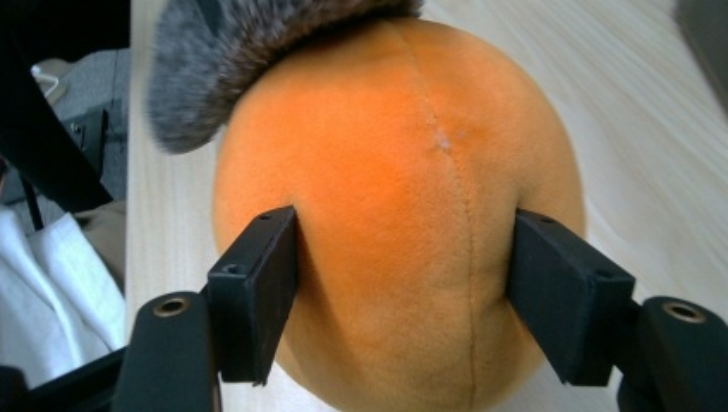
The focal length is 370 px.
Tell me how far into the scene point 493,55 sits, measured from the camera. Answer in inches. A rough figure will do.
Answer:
That's 4 inches.
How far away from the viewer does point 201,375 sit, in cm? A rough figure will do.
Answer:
Depth: 5 centimetres.
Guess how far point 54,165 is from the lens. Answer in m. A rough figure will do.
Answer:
0.41 metres, roughly.
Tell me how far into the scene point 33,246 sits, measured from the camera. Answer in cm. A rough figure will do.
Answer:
30 centimetres.
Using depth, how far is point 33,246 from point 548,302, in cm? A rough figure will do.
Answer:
Roughly 38 centimetres.
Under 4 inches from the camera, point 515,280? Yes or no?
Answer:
yes
